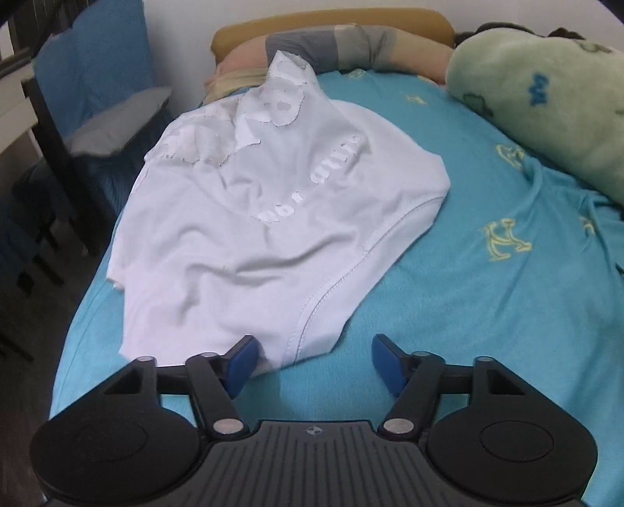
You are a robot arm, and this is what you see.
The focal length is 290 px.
How far back is the striped pillow at x=331, y=46 relative to point x=541, y=249, as seen by the camera? [cm] Round it. Return JSON. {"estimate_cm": 34}
